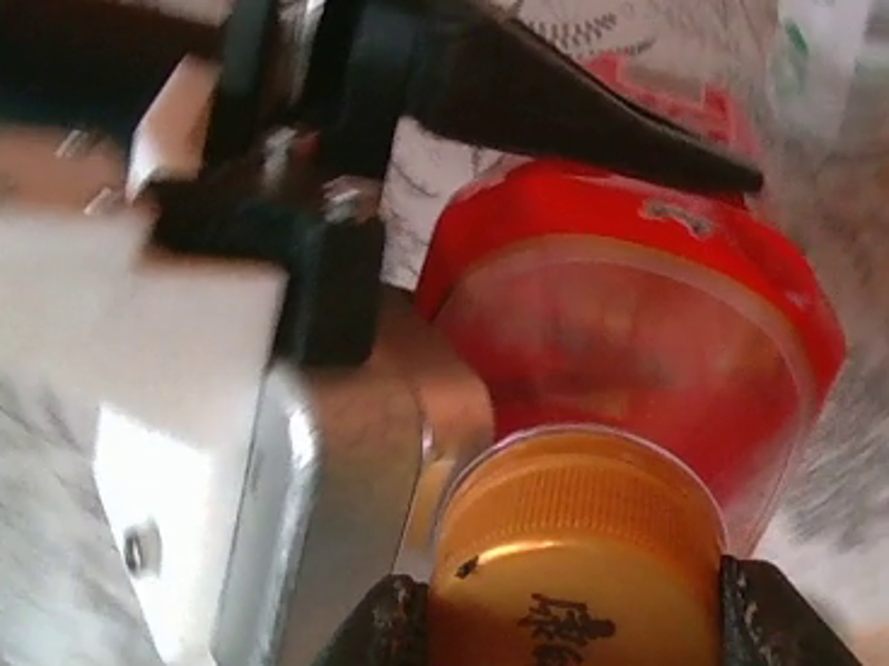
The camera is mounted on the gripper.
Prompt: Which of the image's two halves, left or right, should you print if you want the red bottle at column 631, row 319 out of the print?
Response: left

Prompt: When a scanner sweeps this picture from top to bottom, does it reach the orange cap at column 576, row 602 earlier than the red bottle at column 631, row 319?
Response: no

